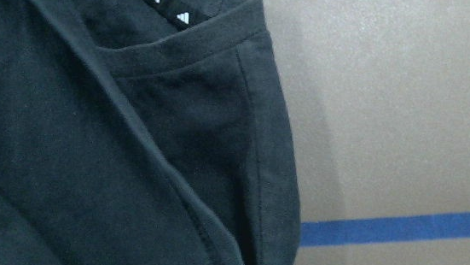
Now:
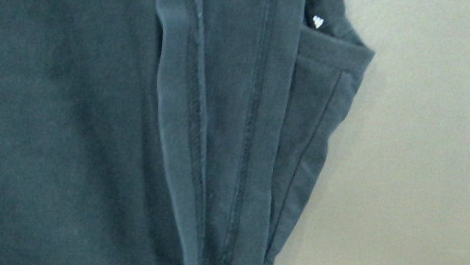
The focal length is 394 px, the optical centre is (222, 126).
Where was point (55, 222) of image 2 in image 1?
out of view
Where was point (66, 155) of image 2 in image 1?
out of view
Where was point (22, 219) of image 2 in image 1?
out of view
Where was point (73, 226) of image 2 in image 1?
out of view
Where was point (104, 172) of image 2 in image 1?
out of view
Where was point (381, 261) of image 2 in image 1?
out of view
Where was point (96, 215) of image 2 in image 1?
out of view
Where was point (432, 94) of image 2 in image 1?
out of view
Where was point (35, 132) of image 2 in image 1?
out of view
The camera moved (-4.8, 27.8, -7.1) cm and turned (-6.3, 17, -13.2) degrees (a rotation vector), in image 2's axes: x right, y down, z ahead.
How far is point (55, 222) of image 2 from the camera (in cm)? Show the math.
In image 1: out of view, so can't triangulate
Depth: about 19.8 cm
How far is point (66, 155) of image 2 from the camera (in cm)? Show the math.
In image 1: out of view, so can't triangulate
Depth: about 20.0 cm
